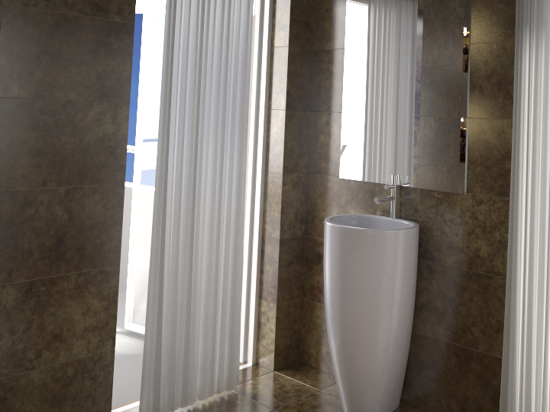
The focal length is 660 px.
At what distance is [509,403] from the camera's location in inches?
120

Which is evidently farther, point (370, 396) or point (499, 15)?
point (370, 396)

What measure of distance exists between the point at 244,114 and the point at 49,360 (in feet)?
4.56

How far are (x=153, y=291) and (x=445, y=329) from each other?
4.54 ft

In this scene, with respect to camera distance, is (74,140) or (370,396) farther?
(370,396)

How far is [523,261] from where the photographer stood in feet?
9.66

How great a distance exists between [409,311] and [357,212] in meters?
0.63

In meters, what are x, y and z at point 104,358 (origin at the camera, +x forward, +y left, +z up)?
(3.08, 0.73, -0.63)

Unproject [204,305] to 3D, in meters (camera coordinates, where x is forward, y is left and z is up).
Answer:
(3.39, 0.34, -0.47)

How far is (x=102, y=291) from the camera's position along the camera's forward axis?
301cm

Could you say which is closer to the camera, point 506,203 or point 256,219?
point 506,203

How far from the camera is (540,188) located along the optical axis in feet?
9.31

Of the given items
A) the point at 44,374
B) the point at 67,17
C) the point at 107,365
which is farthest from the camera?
the point at 107,365

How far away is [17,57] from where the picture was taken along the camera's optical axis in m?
2.57

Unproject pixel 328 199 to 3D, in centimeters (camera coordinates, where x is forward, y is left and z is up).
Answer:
(375, -30, 4)

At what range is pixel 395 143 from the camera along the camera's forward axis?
3.39 metres

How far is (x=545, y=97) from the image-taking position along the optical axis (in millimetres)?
2776

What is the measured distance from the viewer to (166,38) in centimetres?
298

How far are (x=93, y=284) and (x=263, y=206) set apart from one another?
45.4 inches

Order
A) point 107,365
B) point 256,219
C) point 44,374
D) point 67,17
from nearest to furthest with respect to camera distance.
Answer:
1. point 67,17
2. point 44,374
3. point 107,365
4. point 256,219

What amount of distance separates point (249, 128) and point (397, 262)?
1230 millimetres

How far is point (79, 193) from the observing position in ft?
9.37

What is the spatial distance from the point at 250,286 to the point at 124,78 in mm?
1520
